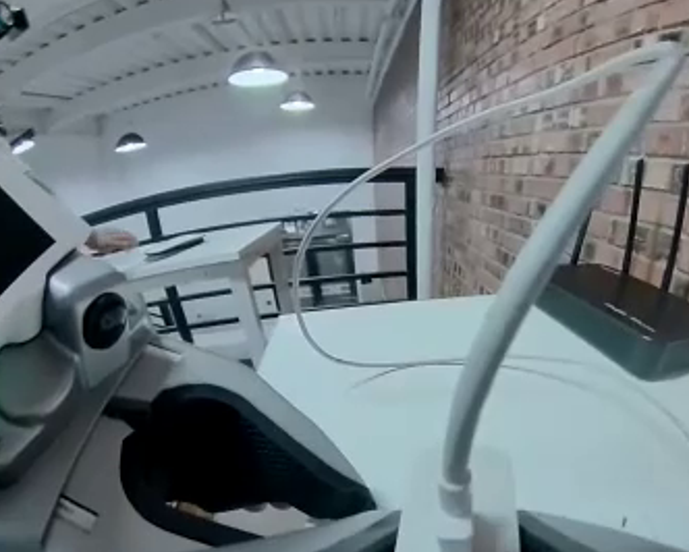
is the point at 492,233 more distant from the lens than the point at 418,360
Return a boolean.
True
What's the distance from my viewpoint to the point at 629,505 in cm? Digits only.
9.2
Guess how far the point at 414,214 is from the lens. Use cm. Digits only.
169.4
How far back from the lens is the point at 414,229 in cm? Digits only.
169.6
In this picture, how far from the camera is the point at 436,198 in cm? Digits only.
178.9
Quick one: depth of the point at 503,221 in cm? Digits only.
97.2
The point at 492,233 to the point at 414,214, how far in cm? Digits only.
66.9
